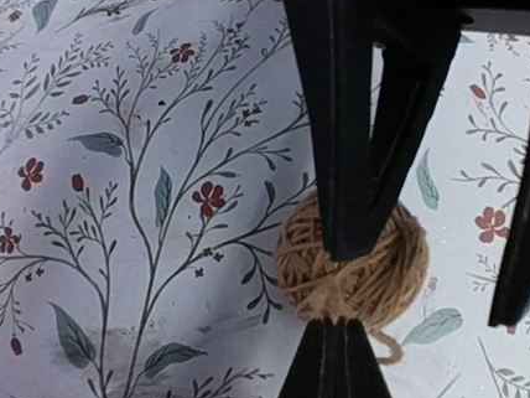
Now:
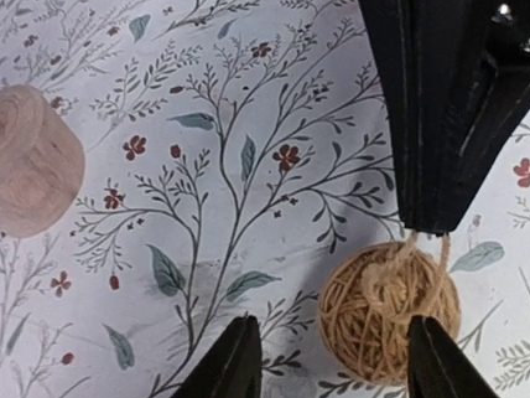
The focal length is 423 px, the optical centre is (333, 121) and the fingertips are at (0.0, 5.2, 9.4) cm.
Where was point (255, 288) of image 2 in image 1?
[177, 363]
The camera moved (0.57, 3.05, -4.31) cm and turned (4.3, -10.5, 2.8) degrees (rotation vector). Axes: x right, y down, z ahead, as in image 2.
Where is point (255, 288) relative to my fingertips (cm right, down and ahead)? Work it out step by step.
In image 1: (177, 363)
Lens distortion: too large to triangulate
Depth: about 18.4 cm
Right of the camera: about -3.6 cm
Down from the camera: about 7.7 cm
From the fingertips = (right, down, depth) - fingertips = (-3.6, 7.7, 18.4) - (0.0, 5.2, 9.4) = (-3.6, 2.5, 9.0) cm
Between the fingers? no
